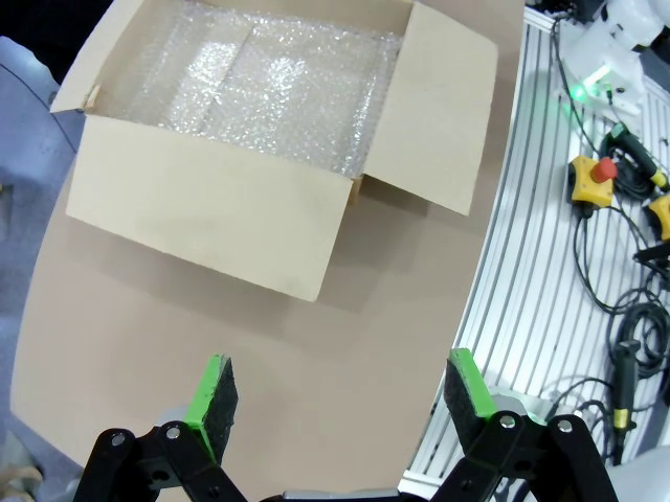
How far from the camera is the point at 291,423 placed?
42.6cm

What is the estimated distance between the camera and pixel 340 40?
1.556 ft

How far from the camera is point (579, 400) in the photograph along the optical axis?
0.56 meters

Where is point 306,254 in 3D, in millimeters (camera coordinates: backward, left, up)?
(-372, 28, 2)

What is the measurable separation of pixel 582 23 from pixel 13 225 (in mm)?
2292

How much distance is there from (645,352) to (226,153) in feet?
2.67

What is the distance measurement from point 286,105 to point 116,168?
229 millimetres

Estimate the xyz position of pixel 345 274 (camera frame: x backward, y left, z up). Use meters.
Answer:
(-0.449, -0.013, -0.021)

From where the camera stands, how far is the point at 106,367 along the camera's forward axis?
1.420 ft

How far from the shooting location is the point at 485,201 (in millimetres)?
462

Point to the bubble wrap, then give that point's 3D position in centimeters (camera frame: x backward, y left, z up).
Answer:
(262, 84), at (-47.2, 9.8, 23.4)

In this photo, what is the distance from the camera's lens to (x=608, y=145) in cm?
61.0

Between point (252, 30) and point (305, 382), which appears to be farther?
point (252, 30)

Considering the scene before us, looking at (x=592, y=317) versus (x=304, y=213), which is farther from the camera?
(x=592, y=317)

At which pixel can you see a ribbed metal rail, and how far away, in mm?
(523, 271), 600 mm

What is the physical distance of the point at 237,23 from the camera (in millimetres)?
480

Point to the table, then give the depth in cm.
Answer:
[314,355], 43.7 cm

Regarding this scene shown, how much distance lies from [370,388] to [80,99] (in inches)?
20.11

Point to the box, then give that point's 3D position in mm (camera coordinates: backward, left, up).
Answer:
(209, 220), at (-374, 128, 38)

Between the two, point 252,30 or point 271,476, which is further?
point 252,30

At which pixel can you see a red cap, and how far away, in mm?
(595, 174), 551 mm

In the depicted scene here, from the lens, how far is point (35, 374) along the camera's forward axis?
42.9 centimetres
